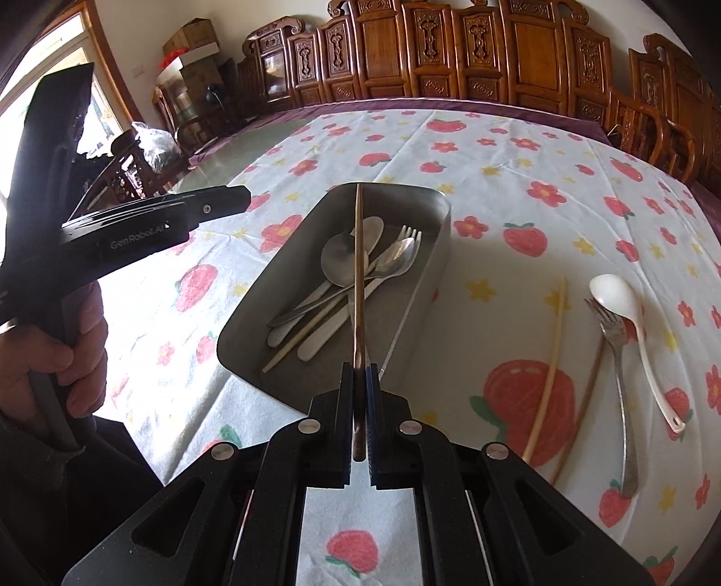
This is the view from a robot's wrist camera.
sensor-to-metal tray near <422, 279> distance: 17.3 cm
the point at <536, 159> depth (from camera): 32.6 cm
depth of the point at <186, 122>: 115.9 cm
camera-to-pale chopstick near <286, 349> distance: 22.1 cm
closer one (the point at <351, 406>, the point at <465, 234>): the point at <351, 406>
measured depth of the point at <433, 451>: 6.8 cm
